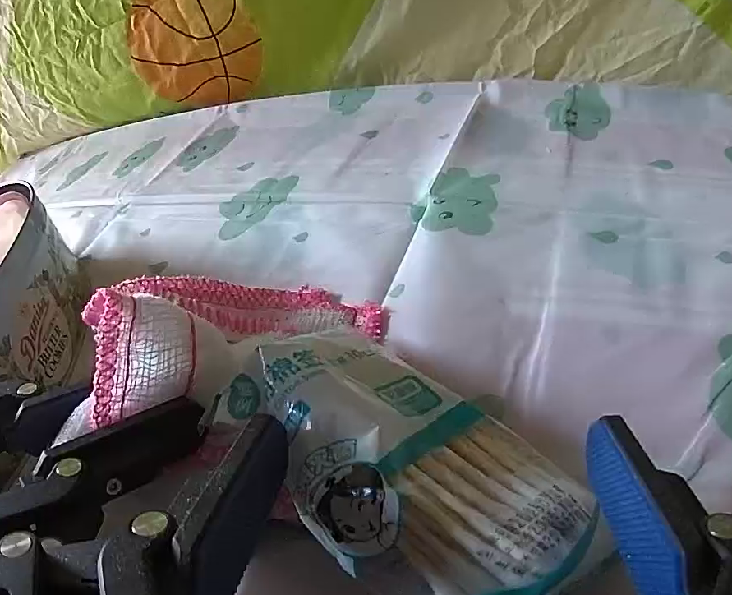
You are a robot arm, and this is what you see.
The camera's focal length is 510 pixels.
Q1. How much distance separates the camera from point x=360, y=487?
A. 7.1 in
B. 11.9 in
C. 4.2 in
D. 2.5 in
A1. C

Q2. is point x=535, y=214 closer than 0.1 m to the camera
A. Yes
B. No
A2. B

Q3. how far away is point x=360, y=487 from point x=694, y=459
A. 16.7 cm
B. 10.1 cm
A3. B

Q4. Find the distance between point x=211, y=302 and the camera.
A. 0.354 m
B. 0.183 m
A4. B

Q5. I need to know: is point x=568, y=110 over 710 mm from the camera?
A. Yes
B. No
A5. B

